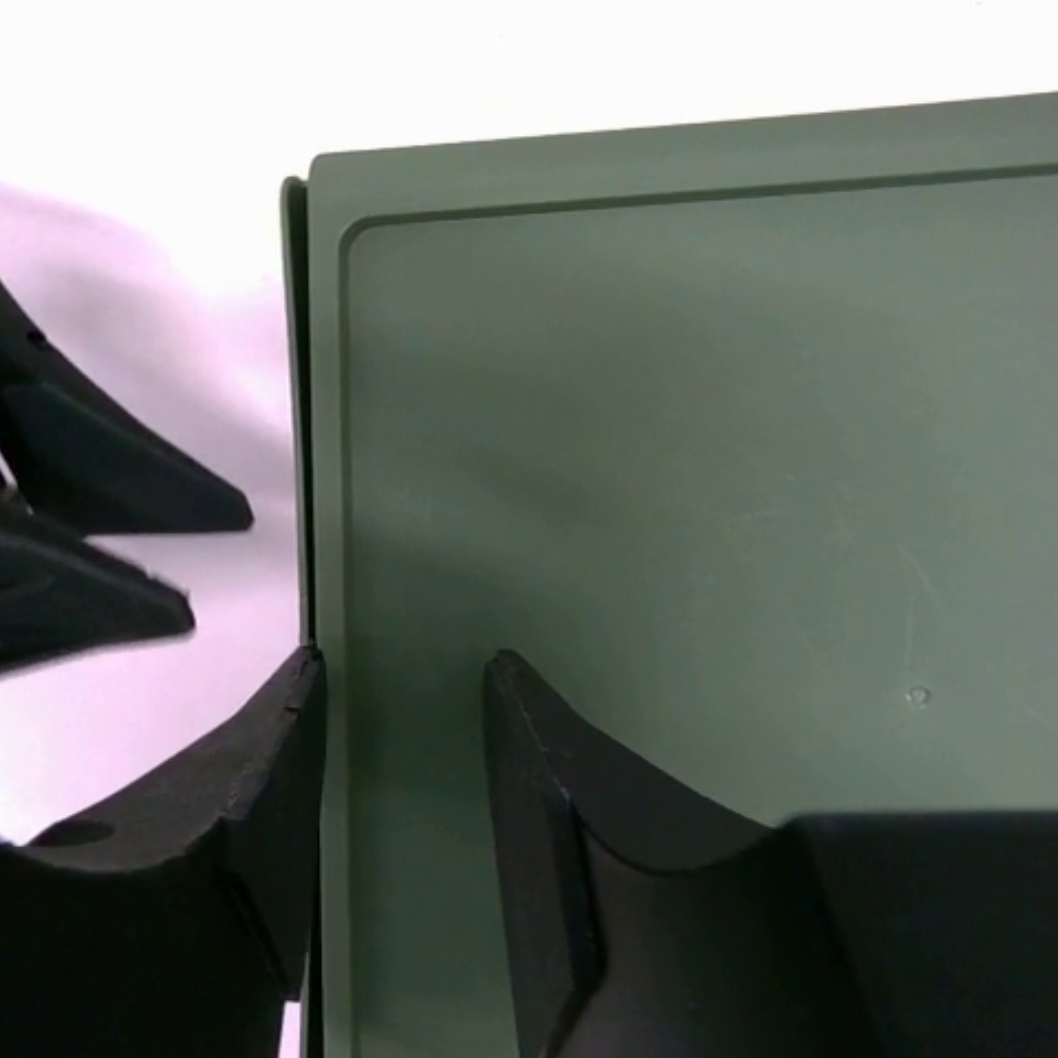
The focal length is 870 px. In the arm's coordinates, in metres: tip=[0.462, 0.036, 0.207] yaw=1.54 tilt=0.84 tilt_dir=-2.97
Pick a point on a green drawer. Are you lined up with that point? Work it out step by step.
Green drawer: at (717, 419)
Going straight down, the gripper lands at: (405, 665)
Offset right in the image: about 0.051 m
Offset up in the image: about 0.041 m
Image right, in the arm's axes = (cos(yaw), sin(yaw)) = (cos(1.54), sin(1.54)) = (0.031, 1.000)
Image up, in the arm's axes = (-sin(yaw), cos(yaw)) = (-1.000, 0.031)
Move = offset right * image right + offset up * image up = 0.051 * (0.031, 1.000) + 0.041 * (-1.000, 0.031) = (-0.039, 0.052) m
Target = tip + move = (0.462, 0.036) + (-0.039, 0.052) = (0.423, 0.088) m
Length of the move = sqrt((-0.039)^2 + 0.052^2) = 0.065 m
Lined up (within 0.02 m)? 0.065 >= 0.02, so no
